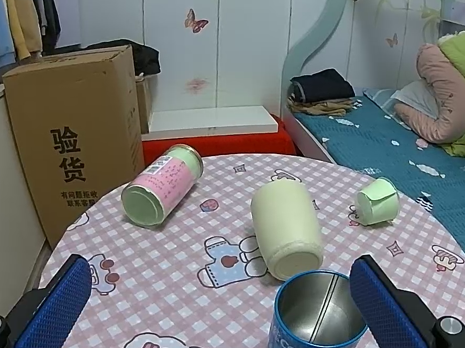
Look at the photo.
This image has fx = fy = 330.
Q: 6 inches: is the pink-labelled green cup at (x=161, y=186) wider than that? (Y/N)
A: N
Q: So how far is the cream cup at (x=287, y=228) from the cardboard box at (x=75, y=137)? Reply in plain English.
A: The 3D distance between the cream cup at (x=287, y=228) and the cardboard box at (x=75, y=137) comes to 37.6 inches.
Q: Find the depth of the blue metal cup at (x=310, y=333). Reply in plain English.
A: In camera coordinates, the blue metal cup at (x=310, y=333) has a depth of 7.8 inches.
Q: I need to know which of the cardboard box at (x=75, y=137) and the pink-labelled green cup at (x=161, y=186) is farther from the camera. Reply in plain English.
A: Looking at the cardboard box at (x=75, y=137) and the pink-labelled green cup at (x=161, y=186), the one further back is the cardboard box.
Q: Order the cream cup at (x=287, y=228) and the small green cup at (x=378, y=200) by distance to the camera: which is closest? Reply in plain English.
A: Between the cream cup at (x=287, y=228) and the small green cup at (x=378, y=200), the one more in the foreground is the cream cup.
